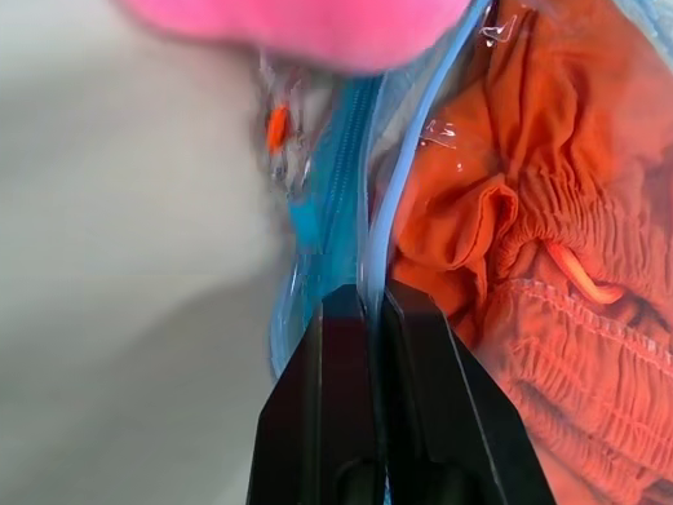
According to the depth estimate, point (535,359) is 0.111 meters from the camera.
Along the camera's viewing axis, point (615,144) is 0.137 meters out.
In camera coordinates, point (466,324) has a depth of 0.113 meters.
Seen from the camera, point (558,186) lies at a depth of 0.126 meters.
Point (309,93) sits 0.123 meters from the camera.
